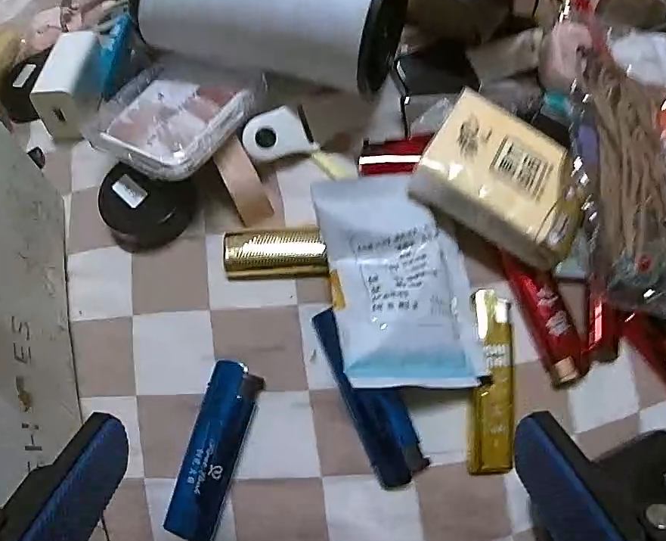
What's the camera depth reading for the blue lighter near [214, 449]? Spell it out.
seven inches
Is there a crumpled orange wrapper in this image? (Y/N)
N
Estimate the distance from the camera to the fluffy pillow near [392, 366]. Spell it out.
fluffy pillow not found
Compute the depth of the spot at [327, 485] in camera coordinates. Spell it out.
seven inches
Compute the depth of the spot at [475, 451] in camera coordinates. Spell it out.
seven inches
